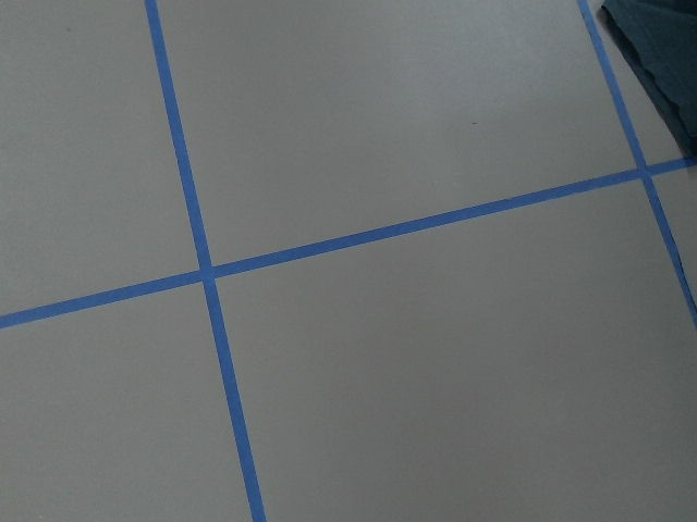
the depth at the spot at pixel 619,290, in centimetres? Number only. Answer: 44.7
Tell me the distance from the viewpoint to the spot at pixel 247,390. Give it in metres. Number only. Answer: 0.406
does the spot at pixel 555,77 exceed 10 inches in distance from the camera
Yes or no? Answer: Yes
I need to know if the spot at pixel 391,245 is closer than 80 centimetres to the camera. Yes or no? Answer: Yes
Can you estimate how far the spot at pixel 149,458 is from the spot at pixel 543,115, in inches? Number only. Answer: 17.7
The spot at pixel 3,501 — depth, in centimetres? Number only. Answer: 37.7
